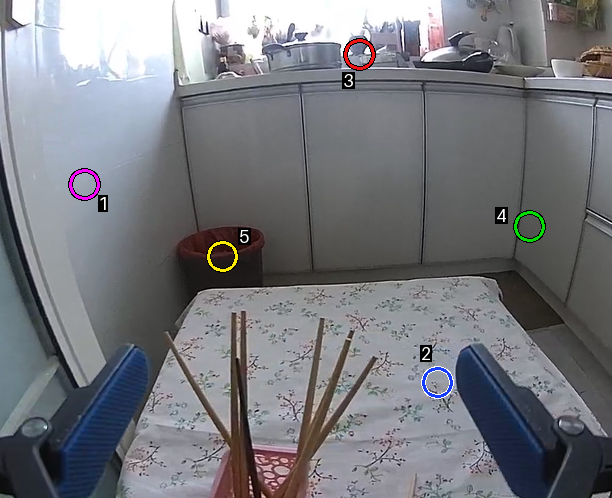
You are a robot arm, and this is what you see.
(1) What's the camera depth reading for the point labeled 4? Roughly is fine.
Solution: 116 centimetres
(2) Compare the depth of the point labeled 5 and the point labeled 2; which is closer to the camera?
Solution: the point labeled 2
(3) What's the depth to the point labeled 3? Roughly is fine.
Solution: 154 centimetres
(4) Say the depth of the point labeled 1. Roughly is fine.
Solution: 60 centimetres
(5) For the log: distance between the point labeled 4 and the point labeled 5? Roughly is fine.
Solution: 105 centimetres
